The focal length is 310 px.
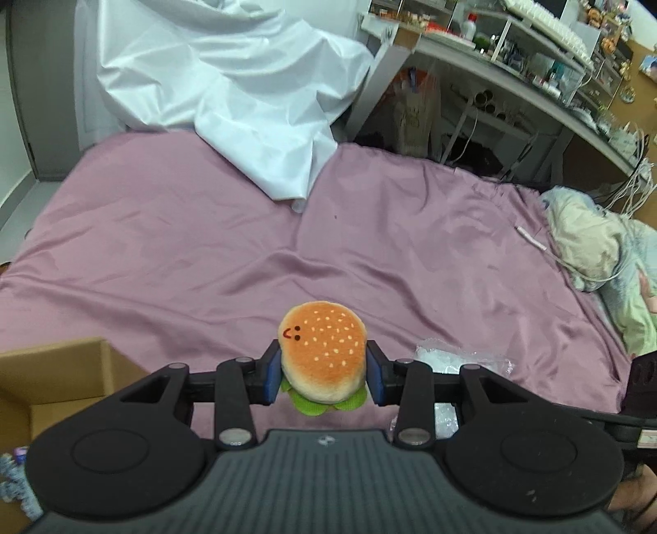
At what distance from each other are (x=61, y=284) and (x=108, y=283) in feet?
0.213

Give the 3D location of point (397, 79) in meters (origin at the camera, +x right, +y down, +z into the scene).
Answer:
(0.205, -0.548, 0.718)

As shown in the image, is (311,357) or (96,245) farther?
(96,245)

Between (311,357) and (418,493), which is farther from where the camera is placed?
(311,357)

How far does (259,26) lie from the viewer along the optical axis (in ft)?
1.836

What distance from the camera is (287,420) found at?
0.717 feet

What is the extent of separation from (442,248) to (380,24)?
444 millimetres

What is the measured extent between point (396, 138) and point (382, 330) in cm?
71.8

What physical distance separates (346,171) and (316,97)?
0.216m

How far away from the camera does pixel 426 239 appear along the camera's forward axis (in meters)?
0.374

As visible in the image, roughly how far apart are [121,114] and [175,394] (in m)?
0.571

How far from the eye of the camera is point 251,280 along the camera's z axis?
0.295 meters

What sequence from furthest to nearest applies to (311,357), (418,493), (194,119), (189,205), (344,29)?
(344,29), (194,119), (189,205), (311,357), (418,493)

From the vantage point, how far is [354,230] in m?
0.365

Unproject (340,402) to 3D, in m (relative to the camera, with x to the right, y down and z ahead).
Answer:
(0.007, 0.057, 0.129)

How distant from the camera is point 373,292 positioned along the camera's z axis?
0.311 m

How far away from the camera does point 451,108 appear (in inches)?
30.36

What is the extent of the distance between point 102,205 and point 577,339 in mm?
683

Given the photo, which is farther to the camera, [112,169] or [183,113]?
[183,113]

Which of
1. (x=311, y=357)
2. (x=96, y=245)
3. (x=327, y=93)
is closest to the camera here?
(x=311, y=357)

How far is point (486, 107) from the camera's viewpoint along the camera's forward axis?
71.9 cm

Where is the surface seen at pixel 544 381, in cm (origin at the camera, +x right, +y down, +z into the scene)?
(26.1, 12.8, 27.8)

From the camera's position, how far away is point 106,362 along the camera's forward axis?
0.435 ft
